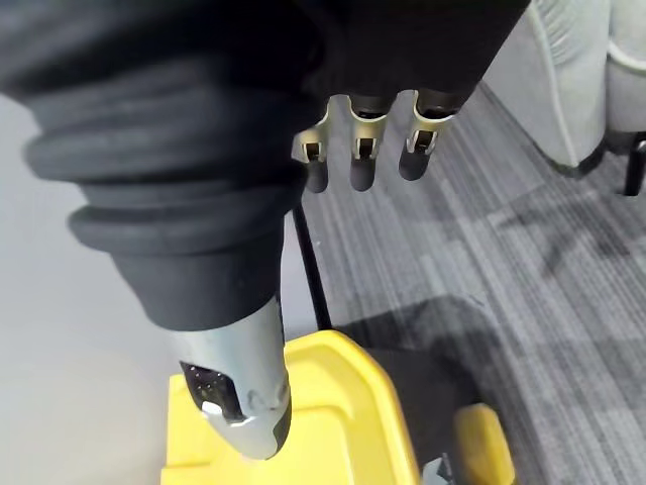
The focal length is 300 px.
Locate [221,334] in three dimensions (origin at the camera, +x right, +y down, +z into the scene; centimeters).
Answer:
(-1.9, 1.7, 6.2)

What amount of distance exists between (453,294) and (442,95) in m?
0.55

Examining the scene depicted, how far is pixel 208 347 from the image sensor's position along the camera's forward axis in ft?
0.20

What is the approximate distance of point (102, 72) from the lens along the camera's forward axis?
1.60 inches

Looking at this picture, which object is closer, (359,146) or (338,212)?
(359,146)

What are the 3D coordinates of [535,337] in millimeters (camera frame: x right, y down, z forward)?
(352, 137, 489)

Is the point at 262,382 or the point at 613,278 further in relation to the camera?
the point at 613,278

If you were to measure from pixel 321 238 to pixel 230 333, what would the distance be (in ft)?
2.66

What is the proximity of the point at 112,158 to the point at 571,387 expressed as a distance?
0.61 m

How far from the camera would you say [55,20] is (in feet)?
0.12

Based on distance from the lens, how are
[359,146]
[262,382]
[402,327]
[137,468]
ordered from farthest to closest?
1. [402,327]
2. [137,468]
3. [359,146]
4. [262,382]

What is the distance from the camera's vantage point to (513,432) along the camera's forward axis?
1.554 feet

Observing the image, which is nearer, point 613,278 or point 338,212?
point 613,278

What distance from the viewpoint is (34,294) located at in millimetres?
392

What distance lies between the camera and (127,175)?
0.05m

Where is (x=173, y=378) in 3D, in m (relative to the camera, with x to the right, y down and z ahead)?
(-0.205, 0.181, 0.439)

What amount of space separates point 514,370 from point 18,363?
68.4 cm

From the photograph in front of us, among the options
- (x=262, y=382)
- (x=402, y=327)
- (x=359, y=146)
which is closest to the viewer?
(x=262, y=382)

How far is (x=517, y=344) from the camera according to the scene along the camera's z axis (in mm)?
503

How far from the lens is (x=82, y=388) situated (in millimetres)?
374

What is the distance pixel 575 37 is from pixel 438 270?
398 mm

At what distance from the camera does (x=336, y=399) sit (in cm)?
25.1

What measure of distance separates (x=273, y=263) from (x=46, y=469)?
1.439ft
